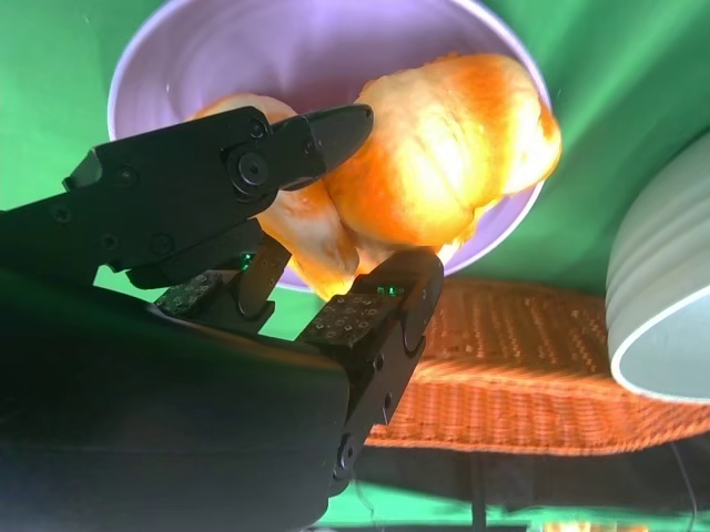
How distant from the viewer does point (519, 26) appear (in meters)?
0.165

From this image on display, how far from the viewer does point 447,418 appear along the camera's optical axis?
395 mm

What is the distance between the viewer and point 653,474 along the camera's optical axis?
0.886 m

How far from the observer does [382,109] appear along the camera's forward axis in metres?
0.123

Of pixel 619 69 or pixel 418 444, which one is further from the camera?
pixel 418 444

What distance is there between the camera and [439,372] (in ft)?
0.786

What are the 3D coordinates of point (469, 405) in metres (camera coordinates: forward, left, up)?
(0.401, -0.101, -0.131)

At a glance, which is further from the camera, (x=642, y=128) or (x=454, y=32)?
(x=642, y=128)

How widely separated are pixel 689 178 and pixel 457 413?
28.5cm

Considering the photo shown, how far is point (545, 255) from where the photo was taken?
28.6cm

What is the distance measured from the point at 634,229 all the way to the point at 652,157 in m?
0.044

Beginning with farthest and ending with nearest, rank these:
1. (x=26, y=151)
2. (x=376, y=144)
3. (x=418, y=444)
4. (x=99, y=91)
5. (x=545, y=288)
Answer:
1. (x=418, y=444)
2. (x=545, y=288)
3. (x=26, y=151)
4. (x=99, y=91)
5. (x=376, y=144)

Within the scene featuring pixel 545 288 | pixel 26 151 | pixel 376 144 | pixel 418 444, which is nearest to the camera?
pixel 376 144

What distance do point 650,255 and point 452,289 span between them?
135 millimetres

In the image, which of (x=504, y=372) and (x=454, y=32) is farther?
(x=504, y=372)

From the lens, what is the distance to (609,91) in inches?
7.36

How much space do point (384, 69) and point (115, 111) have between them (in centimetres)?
11.4

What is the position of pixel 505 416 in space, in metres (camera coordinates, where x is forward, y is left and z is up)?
(0.408, -0.137, -0.144)

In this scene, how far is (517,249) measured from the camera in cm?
28.2

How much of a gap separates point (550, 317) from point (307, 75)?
22.5 centimetres

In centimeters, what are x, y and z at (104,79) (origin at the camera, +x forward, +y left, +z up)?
(18.3, 11.0, 8.0)

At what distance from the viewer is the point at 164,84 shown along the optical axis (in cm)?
18.3

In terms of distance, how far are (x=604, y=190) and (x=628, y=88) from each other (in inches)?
2.53
